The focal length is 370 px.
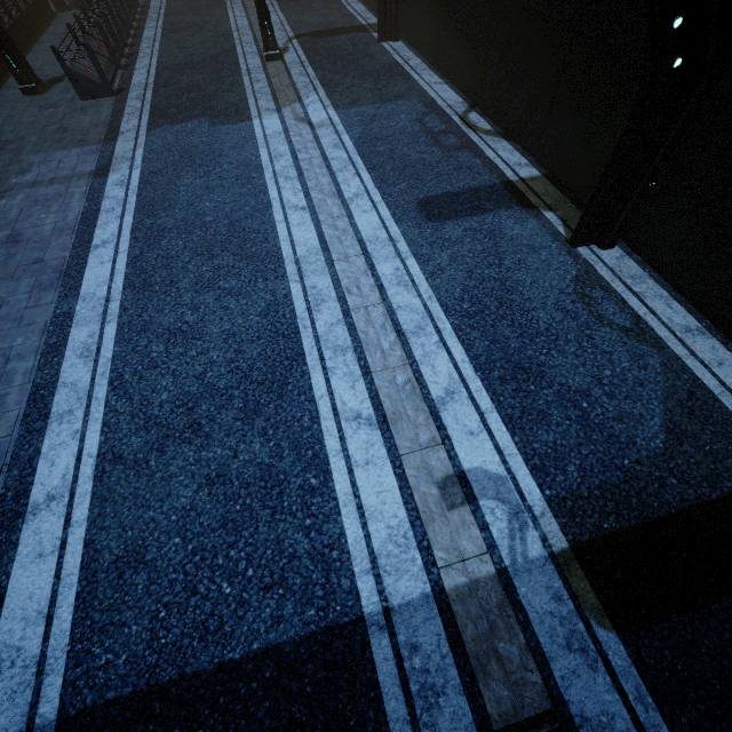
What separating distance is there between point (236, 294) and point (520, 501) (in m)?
5.19

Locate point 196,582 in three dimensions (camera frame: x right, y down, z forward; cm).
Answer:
(-175, 224, 378)

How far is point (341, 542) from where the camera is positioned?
12.9ft

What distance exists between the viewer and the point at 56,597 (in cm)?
375

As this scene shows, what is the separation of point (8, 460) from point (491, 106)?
1186 centimetres

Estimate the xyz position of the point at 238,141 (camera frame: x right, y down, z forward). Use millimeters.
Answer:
(-3226, -5685, 9258)

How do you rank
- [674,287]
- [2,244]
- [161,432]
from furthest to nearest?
[2,244] → [674,287] → [161,432]

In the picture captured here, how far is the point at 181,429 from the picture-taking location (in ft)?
15.6

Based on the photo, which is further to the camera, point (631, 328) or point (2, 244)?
point (2, 244)

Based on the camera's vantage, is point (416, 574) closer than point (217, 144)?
Yes

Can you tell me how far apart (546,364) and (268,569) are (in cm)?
434

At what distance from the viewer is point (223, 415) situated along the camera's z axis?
15.9 ft

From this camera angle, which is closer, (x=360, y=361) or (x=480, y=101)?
(x=360, y=361)

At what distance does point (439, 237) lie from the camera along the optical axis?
680 centimetres

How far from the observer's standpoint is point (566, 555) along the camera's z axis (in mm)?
3793

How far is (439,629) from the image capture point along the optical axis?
3.50 meters

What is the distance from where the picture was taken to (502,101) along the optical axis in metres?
8.78

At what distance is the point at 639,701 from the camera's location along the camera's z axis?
315cm

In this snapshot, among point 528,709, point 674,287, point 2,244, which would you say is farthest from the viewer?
point 2,244

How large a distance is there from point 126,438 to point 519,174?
8.79 meters

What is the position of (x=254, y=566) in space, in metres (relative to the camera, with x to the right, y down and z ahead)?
(-1.17, 2.10, 3.84)

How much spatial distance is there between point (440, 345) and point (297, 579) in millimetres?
3470

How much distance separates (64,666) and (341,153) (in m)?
9.72
